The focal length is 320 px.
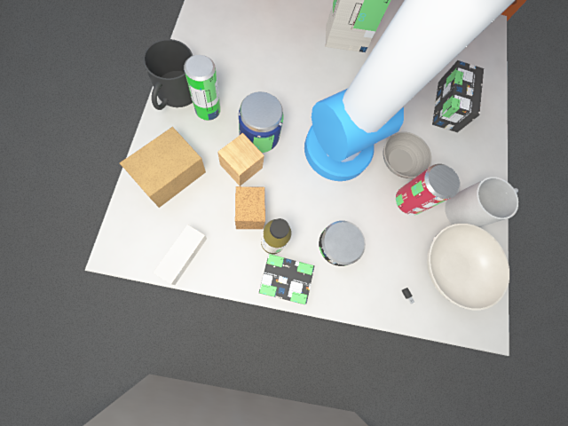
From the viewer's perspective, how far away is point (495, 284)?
2.029ft

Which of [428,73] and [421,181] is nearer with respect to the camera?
[428,73]

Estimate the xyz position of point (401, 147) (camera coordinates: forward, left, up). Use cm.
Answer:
(70.0, -25.9, 14.4)

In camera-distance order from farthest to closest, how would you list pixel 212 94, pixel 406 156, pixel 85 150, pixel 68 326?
pixel 85 150 → pixel 68 326 → pixel 406 156 → pixel 212 94

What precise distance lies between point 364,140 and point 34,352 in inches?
56.49

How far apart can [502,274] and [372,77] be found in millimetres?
472

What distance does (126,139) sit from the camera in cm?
147.2

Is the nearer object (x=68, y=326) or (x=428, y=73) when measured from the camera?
(x=428, y=73)

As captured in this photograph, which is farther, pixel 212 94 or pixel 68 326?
pixel 68 326

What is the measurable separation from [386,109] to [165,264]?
17.04 inches

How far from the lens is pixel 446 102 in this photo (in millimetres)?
690

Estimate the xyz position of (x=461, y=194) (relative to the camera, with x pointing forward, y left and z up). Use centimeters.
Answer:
(63.4, -35.5, 3.6)

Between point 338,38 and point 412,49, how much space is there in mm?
445

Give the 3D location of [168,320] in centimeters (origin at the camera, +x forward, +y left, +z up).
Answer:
(129.2, 47.1, -43.8)

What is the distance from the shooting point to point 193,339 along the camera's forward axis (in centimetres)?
128.6

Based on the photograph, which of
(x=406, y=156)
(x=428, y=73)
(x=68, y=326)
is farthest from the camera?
(x=68, y=326)

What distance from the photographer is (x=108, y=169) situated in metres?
1.426

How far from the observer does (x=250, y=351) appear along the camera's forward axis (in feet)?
4.264

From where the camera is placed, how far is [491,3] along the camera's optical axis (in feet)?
0.889

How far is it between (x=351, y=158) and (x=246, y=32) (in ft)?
1.299

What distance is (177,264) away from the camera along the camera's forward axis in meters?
0.551

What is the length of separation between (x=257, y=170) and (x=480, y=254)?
0.483 meters

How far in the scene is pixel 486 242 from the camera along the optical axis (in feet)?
2.085
